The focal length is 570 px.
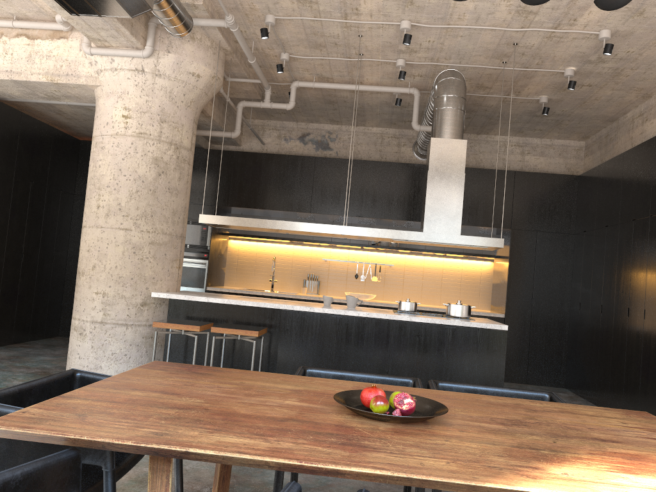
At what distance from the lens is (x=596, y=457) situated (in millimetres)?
1819

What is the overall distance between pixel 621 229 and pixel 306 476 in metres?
4.90

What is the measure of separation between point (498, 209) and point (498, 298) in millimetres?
1380

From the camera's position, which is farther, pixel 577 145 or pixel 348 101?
pixel 577 145

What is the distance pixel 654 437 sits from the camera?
2177 mm

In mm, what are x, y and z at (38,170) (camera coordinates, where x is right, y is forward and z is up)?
(-3946, 7751, 1027)

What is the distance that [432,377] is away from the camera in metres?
5.42

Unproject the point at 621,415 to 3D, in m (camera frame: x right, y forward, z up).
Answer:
(1.31, 2.54, -0.76)

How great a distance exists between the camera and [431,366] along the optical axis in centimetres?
542

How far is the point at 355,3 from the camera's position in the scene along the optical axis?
5.25m

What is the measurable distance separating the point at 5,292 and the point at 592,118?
8.23 metres

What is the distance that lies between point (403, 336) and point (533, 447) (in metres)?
3.59

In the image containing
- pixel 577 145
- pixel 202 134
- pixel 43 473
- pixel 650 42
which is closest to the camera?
pixel 43 473

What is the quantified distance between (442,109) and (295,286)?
4.40 metres

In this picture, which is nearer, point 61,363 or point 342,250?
point 61,363

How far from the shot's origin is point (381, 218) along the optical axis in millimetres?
8306

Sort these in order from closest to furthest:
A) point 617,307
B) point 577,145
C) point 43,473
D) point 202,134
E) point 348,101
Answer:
point 43,473, point 617,307, point 202,134, point 348,101, point 577,145

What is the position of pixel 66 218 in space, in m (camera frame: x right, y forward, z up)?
(-3.93, 8.54, 0.41)

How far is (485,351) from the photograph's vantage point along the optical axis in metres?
5.39

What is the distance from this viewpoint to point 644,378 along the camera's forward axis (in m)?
5.71

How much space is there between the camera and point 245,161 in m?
8.52

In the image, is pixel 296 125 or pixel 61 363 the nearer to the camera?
pixel 61 363

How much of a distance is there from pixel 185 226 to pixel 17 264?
2.82 meters
